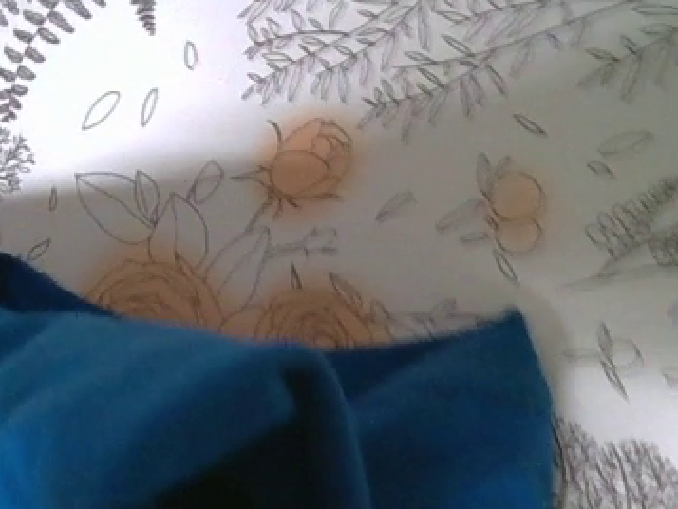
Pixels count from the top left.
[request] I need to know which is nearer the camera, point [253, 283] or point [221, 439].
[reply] point [221, 439]
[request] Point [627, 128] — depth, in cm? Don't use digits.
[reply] fourteen centimetres
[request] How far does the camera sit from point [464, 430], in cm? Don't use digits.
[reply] thirteen centimetres
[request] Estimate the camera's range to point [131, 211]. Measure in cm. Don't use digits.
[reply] eighteen centimetres
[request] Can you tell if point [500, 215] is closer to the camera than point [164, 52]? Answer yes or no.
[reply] yes
